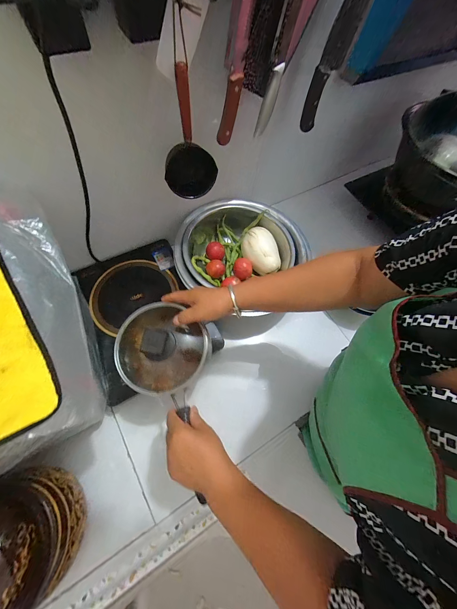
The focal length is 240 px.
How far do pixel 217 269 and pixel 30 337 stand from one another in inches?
17.12

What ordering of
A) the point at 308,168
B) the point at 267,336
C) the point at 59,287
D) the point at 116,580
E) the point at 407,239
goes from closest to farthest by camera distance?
the point at 407,239
the point at 59,287
the point at 116,580
the point at 267,336
the point at 308,168

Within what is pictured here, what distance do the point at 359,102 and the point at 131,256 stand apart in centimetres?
72.1

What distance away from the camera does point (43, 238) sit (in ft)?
1.178

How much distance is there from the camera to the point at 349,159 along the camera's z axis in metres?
0.840

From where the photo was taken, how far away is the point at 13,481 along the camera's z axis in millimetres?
361

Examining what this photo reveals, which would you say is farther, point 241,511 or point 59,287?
point 59,287

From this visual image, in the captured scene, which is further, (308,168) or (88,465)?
(308,168)

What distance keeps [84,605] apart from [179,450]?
37.5 cm

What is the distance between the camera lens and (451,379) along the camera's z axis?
195 millimetres

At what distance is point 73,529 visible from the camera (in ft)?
1.233

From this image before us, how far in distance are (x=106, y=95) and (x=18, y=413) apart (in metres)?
0.461

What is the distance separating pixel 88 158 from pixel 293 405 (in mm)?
699

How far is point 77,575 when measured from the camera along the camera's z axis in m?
0.436

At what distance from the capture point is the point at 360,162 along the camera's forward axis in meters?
0.902

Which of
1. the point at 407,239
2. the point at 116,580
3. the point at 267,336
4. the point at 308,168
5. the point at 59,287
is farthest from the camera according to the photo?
the point at 308,168

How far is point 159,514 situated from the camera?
473 mm

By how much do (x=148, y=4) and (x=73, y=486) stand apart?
694mm

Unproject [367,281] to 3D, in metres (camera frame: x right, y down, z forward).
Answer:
(0.194, -0.033, 0.329)

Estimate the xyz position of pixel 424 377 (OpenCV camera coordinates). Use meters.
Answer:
(0.173, 0.063, 0.210)

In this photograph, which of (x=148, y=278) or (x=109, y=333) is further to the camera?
(x=148, y=278)

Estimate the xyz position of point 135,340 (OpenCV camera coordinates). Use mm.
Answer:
(-195, 74, 493)

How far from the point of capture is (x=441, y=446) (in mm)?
168
